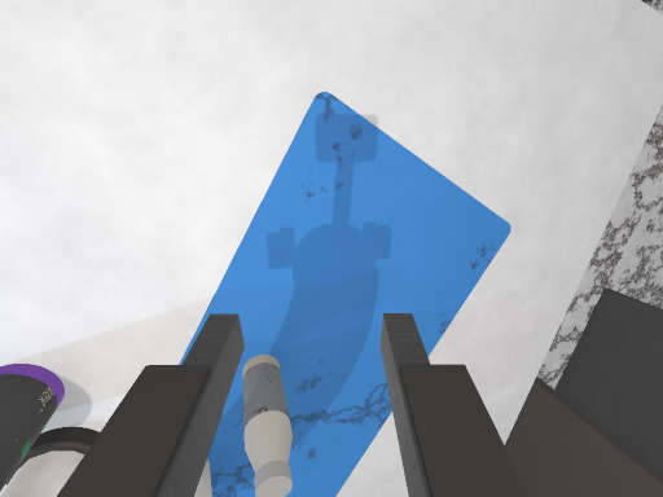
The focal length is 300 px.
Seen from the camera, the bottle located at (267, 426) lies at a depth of 273 mm.
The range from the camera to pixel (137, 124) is 257 mm.
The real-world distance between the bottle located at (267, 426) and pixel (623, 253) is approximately 2029 mm.
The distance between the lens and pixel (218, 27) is 251 mm.
